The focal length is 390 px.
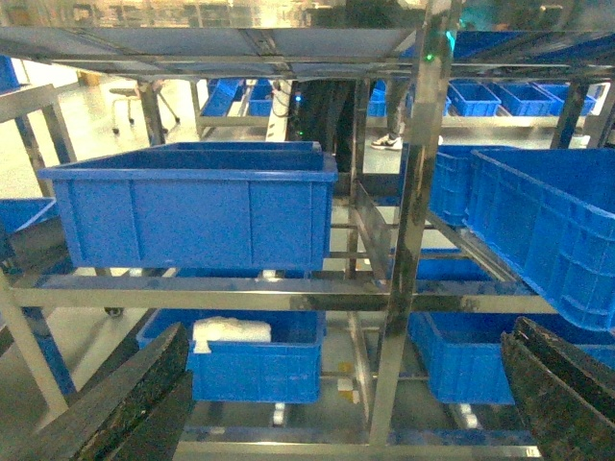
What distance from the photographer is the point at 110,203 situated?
0.624m

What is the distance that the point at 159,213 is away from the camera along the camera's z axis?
24.67 inches

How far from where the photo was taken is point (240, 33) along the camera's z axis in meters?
0.495

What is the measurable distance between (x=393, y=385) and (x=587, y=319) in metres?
0.347

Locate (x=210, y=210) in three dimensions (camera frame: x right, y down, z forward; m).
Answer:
(-0.170, -0.047, 0.622)

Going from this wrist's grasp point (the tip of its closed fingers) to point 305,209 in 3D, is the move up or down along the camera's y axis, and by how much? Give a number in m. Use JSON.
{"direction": "up", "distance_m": 0.071}

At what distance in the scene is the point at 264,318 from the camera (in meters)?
1.148

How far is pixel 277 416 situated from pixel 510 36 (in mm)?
871

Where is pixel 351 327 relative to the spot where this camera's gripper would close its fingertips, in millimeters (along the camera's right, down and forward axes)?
(108, 277, 1242)

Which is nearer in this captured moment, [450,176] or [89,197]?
[89,197]

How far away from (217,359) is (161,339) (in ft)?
2.750

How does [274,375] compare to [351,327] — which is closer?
[274,375]

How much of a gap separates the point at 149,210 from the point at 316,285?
29.6 cm

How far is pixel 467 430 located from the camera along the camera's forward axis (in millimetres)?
861

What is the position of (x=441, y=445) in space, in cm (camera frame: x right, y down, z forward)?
(26.8, 44.4, 83.7)

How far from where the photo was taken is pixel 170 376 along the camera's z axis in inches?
3.44

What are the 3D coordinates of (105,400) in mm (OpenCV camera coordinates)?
(-39, 29, 71)

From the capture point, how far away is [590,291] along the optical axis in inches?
19.72

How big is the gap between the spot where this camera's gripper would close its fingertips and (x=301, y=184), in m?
0.517

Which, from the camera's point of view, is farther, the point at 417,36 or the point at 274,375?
the point at 274,375

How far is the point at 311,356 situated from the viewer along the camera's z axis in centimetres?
85.9

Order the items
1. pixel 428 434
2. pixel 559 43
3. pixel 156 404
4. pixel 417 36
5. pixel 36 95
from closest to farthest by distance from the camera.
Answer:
pixel 156 404
pixel 417 36
pixel 559 43
pixel 428 434
pixel 36 95

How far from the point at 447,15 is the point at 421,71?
6.1 centimetres

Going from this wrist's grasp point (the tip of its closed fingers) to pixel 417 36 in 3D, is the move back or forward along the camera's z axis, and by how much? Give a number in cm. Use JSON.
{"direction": "forward", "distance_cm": 35.9}

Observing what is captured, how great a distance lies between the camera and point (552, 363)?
0.274 ft

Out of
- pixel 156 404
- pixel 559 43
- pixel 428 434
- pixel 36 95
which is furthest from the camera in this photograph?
pixel 36 95

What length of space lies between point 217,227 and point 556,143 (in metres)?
1.135
